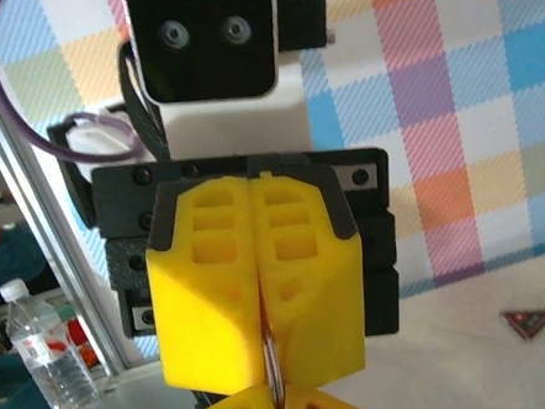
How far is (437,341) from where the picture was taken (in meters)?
0.634

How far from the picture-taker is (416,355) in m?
0.622

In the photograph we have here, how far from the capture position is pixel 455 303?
0.704 m

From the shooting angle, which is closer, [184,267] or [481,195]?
[184,267]

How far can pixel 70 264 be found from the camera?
2.469 ft

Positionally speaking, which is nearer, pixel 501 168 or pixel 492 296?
pixel 492 296

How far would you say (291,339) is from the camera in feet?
0.300

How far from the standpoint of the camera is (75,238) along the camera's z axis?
754mm

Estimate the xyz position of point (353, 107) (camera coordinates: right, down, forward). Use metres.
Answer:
(0.120, -0.143, 0.729)

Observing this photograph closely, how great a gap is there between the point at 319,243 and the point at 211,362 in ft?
0.118

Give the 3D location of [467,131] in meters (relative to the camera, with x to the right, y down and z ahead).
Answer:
(0.300, -0.112, 0.749)

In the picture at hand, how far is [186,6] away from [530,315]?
0.628 meters

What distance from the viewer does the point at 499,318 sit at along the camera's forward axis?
25.13 inches

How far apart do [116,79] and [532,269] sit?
0.676m

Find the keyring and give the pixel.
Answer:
(271,367)

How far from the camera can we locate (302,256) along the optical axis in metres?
0.112

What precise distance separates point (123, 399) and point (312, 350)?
72.9 centimetres
